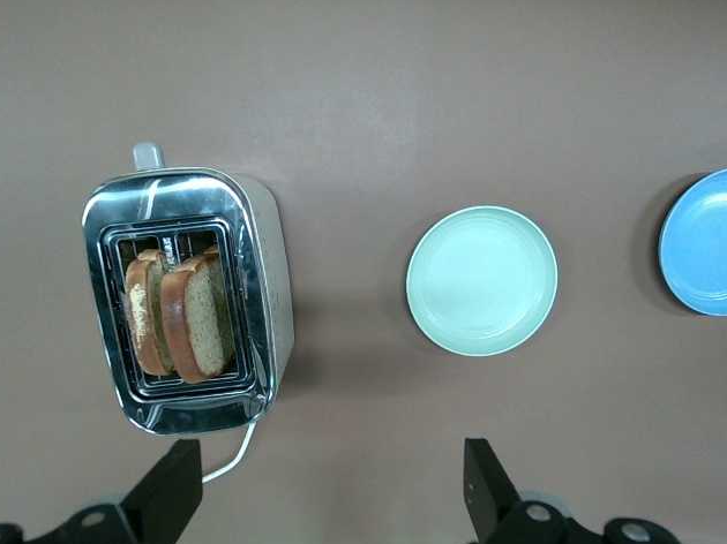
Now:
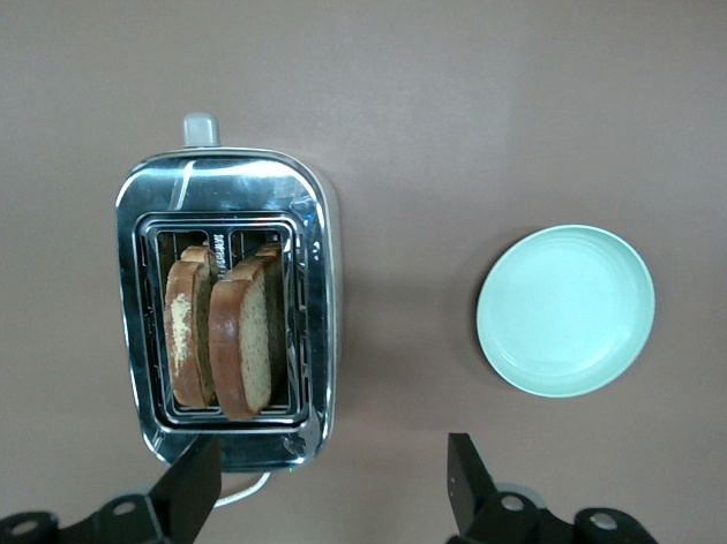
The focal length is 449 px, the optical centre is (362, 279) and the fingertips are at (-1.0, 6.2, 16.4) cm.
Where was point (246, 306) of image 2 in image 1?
[191, 290]
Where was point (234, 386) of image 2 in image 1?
[186, 353]
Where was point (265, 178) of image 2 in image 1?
[198, 189]
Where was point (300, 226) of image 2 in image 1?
[231, 225]
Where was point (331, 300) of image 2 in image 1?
[263, 282]
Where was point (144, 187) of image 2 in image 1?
[103, 205]
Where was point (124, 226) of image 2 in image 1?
[90, 238]
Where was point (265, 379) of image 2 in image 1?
[217, 351]
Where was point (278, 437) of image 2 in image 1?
[233, 401]
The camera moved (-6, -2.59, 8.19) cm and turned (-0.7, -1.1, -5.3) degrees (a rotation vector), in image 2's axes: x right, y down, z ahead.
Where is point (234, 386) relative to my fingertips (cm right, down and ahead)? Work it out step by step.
Match in image 1: (186, 353)
Lens distortion: small
Without the rotation = (186, 353) rotated by (0.7, 1.1, 5.3) degrees = (190, 331)
Shift in y = 331 - 386 = -55 px
Pixels from centre = 331 - 279 = 52 px
Depth = (focal length * move down - pixels from centre * move ahead) / shift = (449 * (-2.59) - 52 * 8.19) / (-55) = (-1162.91 - 425.88) / (-55) = -1588.79 / (-55) = 28.9 cm
Right of the camera = (x - centre x) * depth / focal length = (234 - 362) * 28.9 / 449 = -8.2 cm
Down from the camera = (y - centre y) * depth / focal length = (386 - 279) * 28.9 / 449 = 6.9 cm
Offset = (right, down, depth) - fingertips = (-8.2, 6.9, 28.9) - (-1.0, 6.2, 16.4) = (-7.2, 0.7, 12.5) cm
Would the fingertips close on that exact spot? no
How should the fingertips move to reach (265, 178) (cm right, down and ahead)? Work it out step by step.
Match in image 1: (198, 189)
Lens distortion: small
Without the rotation = (198, 189) rotated by (0.7, 1.1, 5.3) degrees = (216, 170)
Shift in x = 216 - 265 = -49 px
Pixels from centre = 216 - 362 = -146 px
Depth = (focal length * move right - pixels from centre * move ahead) / shift = (449 * (-6) - (-146) * 8.19) / (-49) = (-2694 - (-1195.74)) / (-49) = -1498.26 / (-49) = 30.6 cm
Right of the camera = (x - centre x) * depth / focal length = (265 - 362) * 30.6 / 449 = -6.6 cm
Down from the camera = (y - centre y) * depth / focal length = (178 - 279) * 30.6 / 449 = -6.9 cm
Offset = (right, down, depth) - fingertips = (-6.6, -6.9, 30.6) - (-1.0, 6.2, 16.4) = (-5.6, -13.1, 14.2) cm
Would the fingertips close on that exact spot? no
